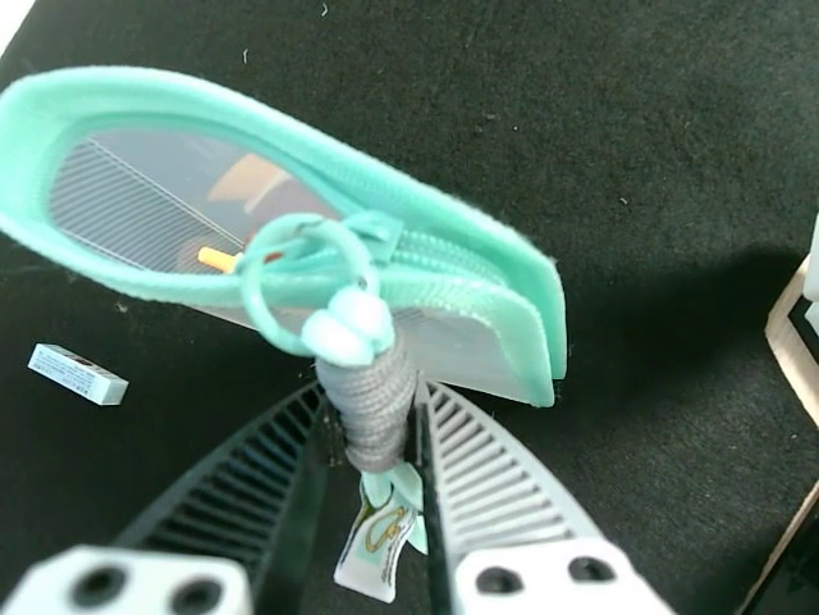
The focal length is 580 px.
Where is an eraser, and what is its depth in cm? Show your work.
Position in the image: (58, 364)
Edge pixels: (70, 388), (85, 359)
Size in the image = sqrt((85 - 70)**2 + (388 - 359)**2) = 33 px
Actual size ~ 2.0 cm
Distance = focal length * actual size / size in the image = 580 * 2.0 / 33 = 35.2 cm
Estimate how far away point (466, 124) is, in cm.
31.5
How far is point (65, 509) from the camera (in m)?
0.349
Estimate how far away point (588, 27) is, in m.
0.302
